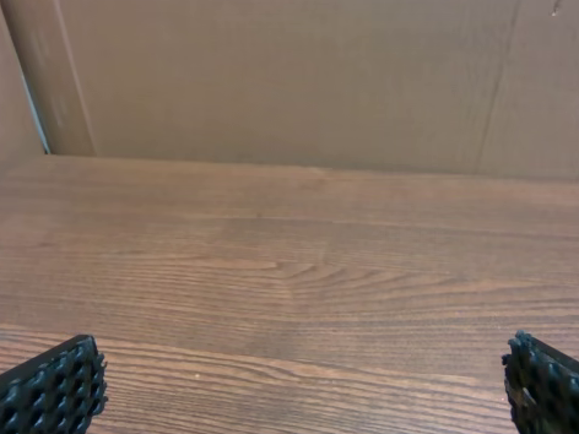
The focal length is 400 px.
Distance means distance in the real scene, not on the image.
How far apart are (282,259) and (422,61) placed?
1.105 ft

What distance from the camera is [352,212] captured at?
0.498 meters

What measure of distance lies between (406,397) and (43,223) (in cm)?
45.7

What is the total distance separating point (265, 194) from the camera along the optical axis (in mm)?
548

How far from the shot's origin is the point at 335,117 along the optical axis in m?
0.599

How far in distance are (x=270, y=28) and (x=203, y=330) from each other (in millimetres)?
424

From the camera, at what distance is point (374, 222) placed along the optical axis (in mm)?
476

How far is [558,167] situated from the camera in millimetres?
568

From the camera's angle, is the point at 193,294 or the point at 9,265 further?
the point at 9,265

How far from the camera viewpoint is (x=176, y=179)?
1.952 feet

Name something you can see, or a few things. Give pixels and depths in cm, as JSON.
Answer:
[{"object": "brown cardboard wall", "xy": [293, 70], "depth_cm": 57.8}]

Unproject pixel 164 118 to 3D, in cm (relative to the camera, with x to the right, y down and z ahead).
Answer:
(-20.6, -16.4, 66.4)

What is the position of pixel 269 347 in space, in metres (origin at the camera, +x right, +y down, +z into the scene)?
(-0.016, 0.103, 0.315)

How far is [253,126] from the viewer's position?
0.635 meters

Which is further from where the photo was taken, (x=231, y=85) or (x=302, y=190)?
(x=231, y=85)

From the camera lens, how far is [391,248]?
16.90 inches

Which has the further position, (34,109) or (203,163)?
(34,109)

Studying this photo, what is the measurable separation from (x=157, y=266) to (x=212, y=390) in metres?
0.167
